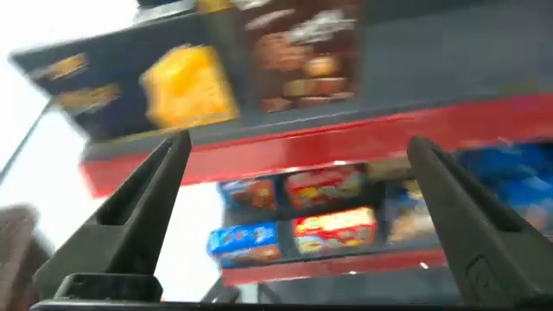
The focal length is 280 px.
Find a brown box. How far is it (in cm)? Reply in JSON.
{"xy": [300, 30], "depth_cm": 20.1}
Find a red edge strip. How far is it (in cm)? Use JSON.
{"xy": [471, 124], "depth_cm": 23.8}
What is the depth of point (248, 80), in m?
0.23
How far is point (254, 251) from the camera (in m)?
0.51
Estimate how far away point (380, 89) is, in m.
0.26
